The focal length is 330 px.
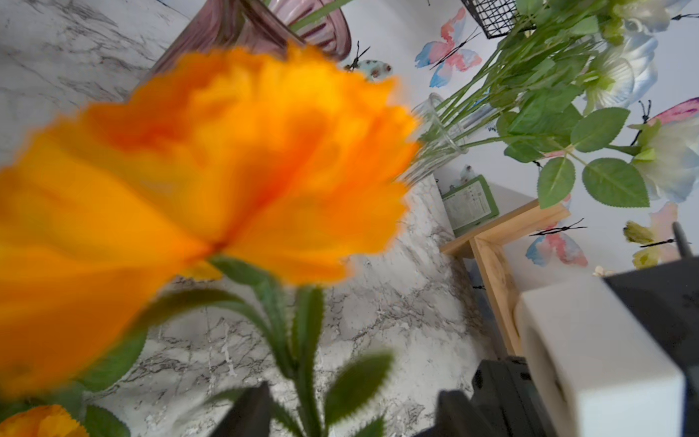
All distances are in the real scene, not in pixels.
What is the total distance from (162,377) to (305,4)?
0.900 feet

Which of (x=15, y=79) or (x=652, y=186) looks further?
(x=652, y=186)

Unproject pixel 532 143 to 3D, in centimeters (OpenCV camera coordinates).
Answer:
(20.4, -7.8, 37.1)

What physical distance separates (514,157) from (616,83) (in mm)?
128

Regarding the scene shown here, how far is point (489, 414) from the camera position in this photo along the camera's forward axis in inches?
4.97

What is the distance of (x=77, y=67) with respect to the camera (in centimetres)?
30.4

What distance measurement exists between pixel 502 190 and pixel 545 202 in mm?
452

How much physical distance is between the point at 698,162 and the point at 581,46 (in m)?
0.152

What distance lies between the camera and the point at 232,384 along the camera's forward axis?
0.294 m

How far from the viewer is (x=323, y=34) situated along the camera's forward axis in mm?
222

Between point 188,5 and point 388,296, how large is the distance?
467mm

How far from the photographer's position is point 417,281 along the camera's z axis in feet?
1.926

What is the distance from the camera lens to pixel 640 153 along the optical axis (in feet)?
1.036

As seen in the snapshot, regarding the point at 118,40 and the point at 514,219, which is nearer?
the point at 118,40

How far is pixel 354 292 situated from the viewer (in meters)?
0.458

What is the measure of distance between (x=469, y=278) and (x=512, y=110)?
0.440 metres

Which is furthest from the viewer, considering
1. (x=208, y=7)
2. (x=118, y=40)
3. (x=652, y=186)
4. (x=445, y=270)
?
(x=445, y=270)

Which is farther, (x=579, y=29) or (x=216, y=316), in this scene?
(x=579, y=29)

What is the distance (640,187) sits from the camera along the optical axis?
310 mm

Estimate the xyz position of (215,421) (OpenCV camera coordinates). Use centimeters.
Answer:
(-10.7, 15.3, 27.2)

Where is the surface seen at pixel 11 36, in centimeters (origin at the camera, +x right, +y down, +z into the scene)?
(-27.8, -14.1, 27.6)

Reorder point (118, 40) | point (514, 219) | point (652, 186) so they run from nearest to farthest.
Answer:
point (652, 186) → point (118, 40) → point (514, 219)

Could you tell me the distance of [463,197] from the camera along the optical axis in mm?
834
